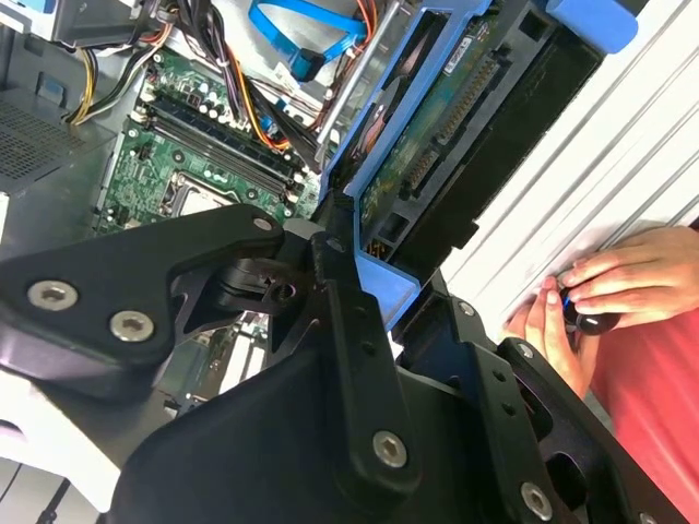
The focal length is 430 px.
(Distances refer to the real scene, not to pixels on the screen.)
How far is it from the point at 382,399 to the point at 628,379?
689 millimetres

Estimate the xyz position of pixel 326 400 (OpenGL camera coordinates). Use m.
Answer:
(-0.004, -0.024, -0.075)

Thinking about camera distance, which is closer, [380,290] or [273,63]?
[380,290]

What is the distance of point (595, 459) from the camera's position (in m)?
0.091

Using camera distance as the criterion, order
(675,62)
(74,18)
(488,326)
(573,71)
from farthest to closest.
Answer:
(488,326)
(675,62)
(74,18)
(573,71)

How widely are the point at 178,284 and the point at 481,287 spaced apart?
455mm

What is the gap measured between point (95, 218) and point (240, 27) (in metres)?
0.254

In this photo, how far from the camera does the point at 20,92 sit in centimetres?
37.8

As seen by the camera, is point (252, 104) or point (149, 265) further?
point (252, 104)

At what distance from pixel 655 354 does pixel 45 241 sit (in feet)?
2.375

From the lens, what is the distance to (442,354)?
0.115 metres

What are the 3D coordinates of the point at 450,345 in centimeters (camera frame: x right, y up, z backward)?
(2.7, -2.3, -11.3)

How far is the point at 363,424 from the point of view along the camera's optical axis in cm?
6.6

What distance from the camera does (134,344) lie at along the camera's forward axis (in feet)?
0.212

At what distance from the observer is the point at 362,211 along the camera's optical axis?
145 mm

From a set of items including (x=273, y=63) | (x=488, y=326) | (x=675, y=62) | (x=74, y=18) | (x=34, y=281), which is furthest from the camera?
(x=488, y=326)

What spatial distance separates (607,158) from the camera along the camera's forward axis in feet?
1.384

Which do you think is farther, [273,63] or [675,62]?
[675,62]

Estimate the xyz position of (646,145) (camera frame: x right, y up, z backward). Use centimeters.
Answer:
(28.9, 11.0, -41.4)

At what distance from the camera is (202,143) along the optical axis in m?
0.396

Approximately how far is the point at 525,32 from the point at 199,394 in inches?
16.23

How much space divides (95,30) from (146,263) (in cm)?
25.8

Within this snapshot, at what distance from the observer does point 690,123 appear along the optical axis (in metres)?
0.404
